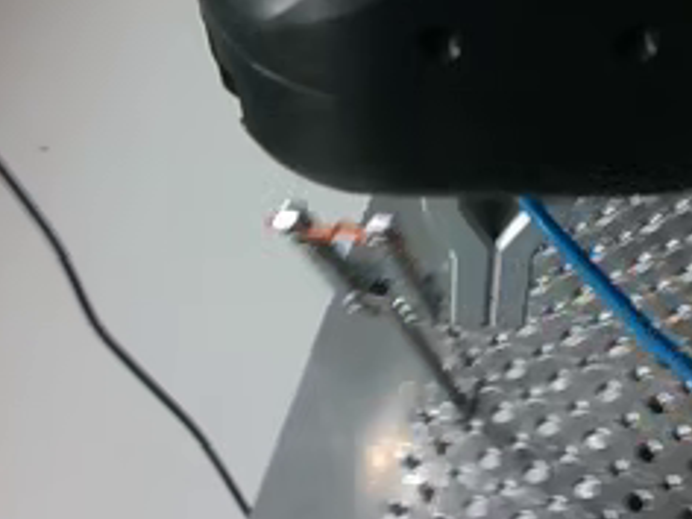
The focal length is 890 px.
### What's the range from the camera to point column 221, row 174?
The depth is 1.336 m.

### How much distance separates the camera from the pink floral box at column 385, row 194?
I don't see a pink floral box.

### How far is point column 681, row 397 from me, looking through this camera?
Looks like 0.346 m.

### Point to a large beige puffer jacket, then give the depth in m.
I don't see the large beige puffer jacket anywhere in the frame.

